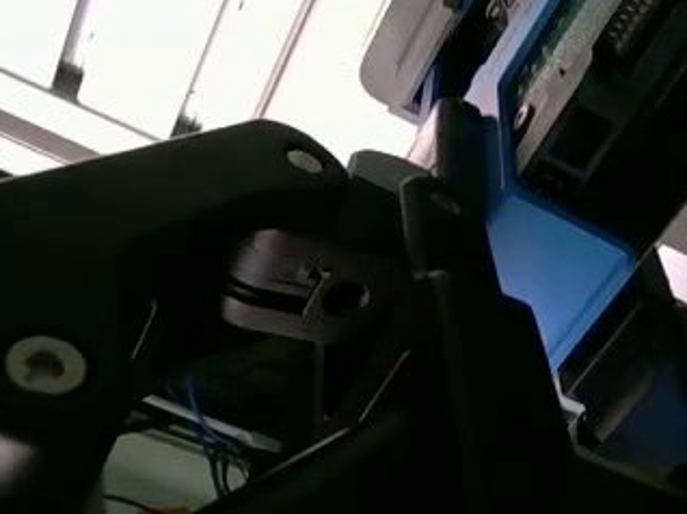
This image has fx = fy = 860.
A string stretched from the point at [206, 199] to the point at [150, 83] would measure 20.2 cm.
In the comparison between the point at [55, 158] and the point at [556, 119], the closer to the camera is the point at [556, 119].
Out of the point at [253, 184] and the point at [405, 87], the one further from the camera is the point at [405, 87].
